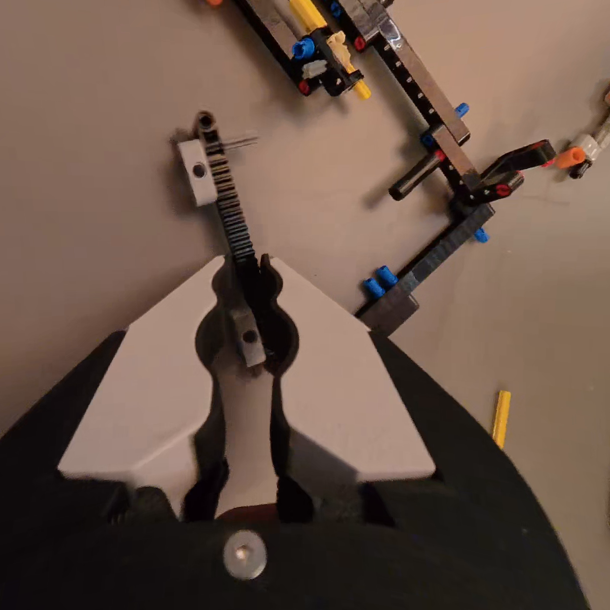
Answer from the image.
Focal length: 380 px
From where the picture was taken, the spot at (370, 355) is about 3.6 inches away.
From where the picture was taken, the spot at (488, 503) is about 2.6 inches away.
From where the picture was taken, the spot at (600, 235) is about 8.5 inches away.
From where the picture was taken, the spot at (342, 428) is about 2.9 inches away.
